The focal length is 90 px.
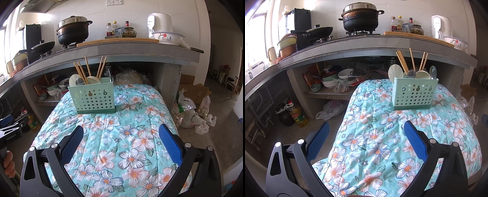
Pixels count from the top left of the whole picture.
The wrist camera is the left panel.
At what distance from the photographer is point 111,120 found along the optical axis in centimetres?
35.1

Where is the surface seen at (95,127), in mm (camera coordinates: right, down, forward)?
(-96, 102, 334)

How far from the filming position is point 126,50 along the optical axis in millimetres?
413

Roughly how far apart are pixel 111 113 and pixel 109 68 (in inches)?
25.40

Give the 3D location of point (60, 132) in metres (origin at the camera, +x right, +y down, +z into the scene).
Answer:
(-0.245, 0.131, 0.308)

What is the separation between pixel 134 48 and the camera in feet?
1.330

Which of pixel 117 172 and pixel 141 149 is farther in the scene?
pixel 141 149

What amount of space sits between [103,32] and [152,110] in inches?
36.39

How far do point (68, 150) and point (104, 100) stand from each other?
1.018 ft

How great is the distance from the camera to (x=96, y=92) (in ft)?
1.136

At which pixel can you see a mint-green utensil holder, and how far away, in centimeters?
[92,97], 36.3 centimeters

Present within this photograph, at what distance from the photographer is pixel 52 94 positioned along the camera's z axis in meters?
0.768

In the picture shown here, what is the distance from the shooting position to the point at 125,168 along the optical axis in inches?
7.95

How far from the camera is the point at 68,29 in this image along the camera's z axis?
45.8 cm

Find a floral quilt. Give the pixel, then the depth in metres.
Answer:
(121,128), 0.313 metres

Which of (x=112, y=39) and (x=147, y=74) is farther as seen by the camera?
(x=147, y=74)

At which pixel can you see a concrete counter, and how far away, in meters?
[136, 48], 0.406 meters

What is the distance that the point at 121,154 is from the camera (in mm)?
241

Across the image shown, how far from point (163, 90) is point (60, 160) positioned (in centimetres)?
64.3

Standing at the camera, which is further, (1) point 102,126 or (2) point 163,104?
(2) point 163,104

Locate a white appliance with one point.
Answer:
(159, 22)
